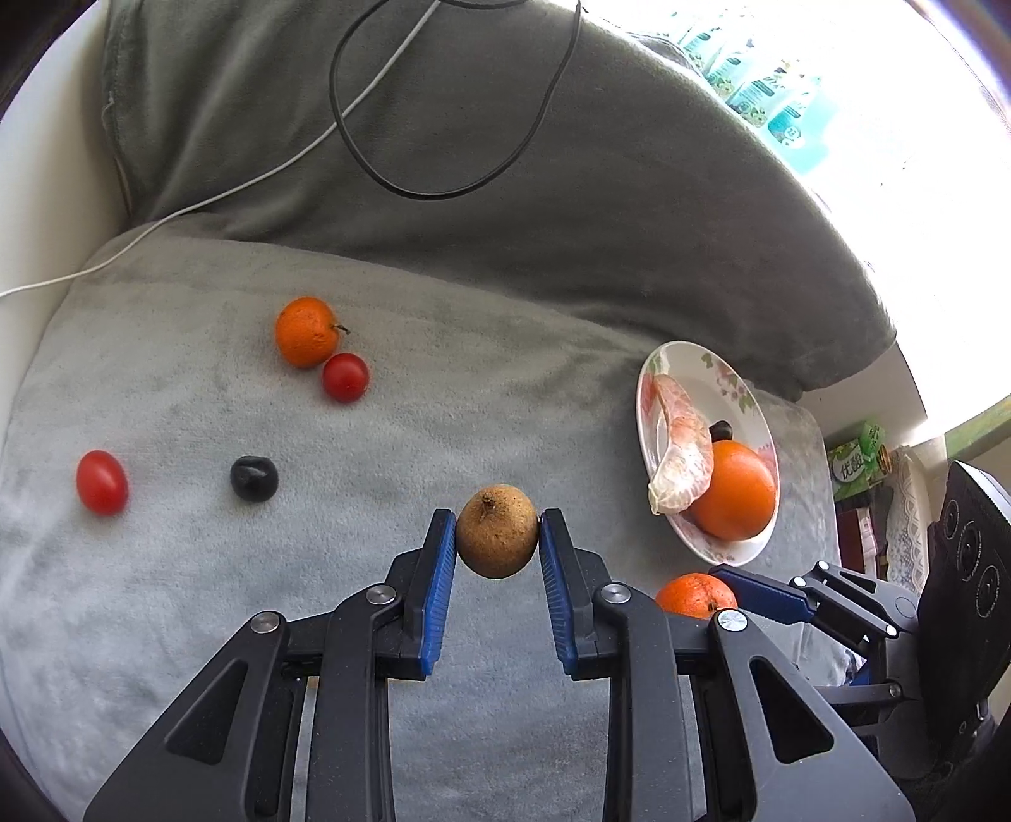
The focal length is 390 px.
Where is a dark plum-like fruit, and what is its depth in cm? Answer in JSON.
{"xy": [253, 478], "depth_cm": 14.6}
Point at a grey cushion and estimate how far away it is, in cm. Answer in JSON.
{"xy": [632, 190], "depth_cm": 21.2}
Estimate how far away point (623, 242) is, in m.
0.25
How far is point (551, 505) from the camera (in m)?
0.22
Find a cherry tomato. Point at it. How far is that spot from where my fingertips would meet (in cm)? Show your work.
Where the fingertips would meet: pixel (497, 521), depth ≈ 13.1 cm
Cherry tomato: pixel (345, 377), depth ≈ 18.2 cm
Ahead = object depth − fingertip depth = 18.2 − 13.1 = 5.1 cm
Right of the fingertips ≈ -7.6 cm
Down from the fingertips ≈ -5.6 cm
Total distance = √(ahead² + right² + down²) = √(5.1² + (-7.6)² + (-5.6)²) = 10.7 cm
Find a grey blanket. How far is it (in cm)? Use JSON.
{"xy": [443, 411], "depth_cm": 21.2}
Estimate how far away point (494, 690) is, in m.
0.16
